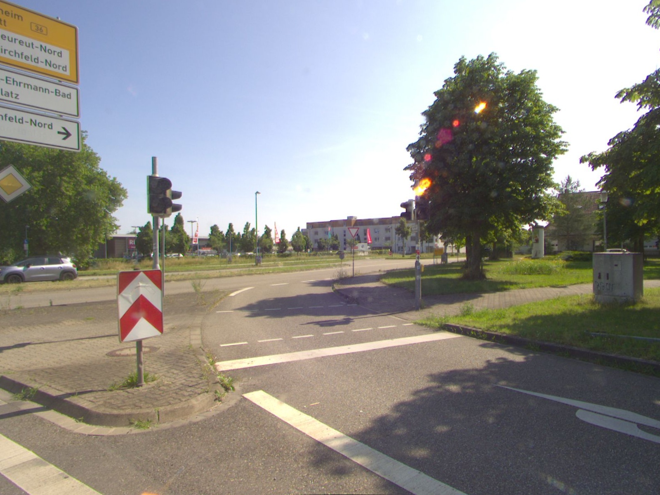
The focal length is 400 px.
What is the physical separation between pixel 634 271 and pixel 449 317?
494 centimetres

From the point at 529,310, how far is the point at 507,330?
2.60 meters

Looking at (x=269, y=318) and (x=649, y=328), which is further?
(x=269, y=318)

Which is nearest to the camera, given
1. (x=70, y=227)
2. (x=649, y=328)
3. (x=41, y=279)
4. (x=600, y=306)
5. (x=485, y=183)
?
(x=649, y=328)

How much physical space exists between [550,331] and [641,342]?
1436mm

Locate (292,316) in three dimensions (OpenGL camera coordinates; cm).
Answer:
(-98, -177, -1079)

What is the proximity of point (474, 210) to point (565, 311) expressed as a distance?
7.16 m

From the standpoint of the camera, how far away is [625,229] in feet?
110

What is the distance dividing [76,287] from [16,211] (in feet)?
93.2

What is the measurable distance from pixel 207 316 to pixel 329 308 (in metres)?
3.66

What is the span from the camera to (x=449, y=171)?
17.1 metres

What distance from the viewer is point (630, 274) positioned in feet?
32.9

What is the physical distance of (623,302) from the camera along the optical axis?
999cm

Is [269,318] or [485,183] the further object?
[485,183]

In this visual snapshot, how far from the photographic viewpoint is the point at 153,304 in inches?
187

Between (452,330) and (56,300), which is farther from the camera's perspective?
(56,300)

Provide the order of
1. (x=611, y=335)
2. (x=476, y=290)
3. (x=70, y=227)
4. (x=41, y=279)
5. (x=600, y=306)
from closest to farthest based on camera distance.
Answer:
(x=611, y=335), (x=600, y=306), (x=476, y=290), (x=41, y=279), (x=70, y=227)

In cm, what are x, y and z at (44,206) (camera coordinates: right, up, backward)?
(-2807, 385, -4082)

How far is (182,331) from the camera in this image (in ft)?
28.2

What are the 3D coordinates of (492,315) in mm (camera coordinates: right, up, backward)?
(3627, -1466, -8874)

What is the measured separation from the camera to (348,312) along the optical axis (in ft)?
38.4

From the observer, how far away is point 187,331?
8.62 metres

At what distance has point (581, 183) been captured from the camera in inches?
2327
